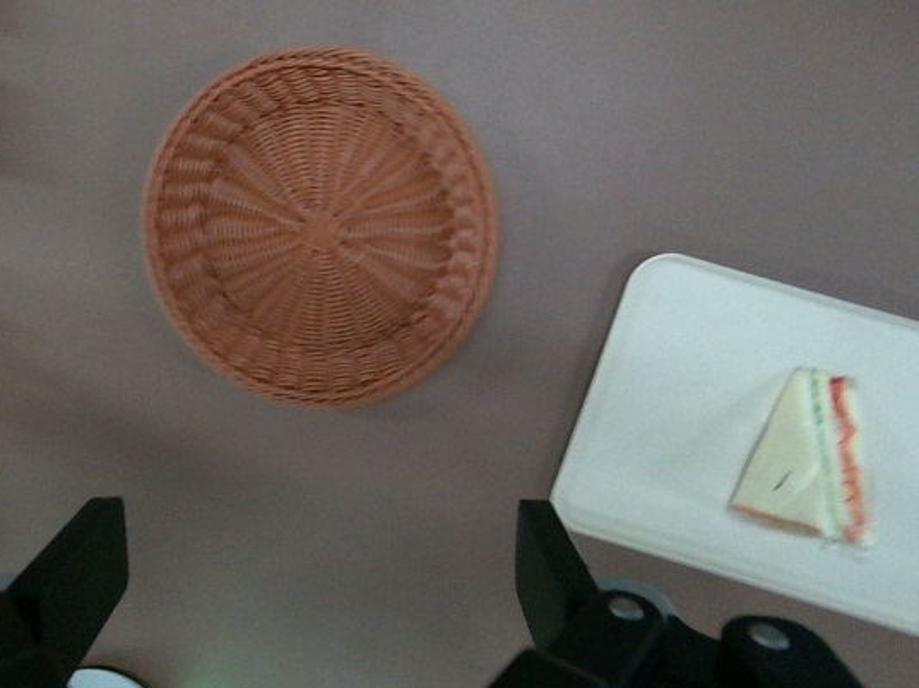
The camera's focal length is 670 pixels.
Operator: How far is the basket at 320,226 beyond where the jaws currently end, along the gripper axis?
Options: 24.9 centimeters | 42.9 centimeters
Robot: 42.9 centimeters
Operator: quick one: wrist camera frame, up or down for the fingers to point at the basket at 320,226
Options: up | down
Robot: up
Operator: The gripper needs to line up with the basket at 320,226; what side-to-side move does that take?
Options: right by 3.3 centimeters | left by 3.3 centimeters
Robot: left by 3.3 centimeters
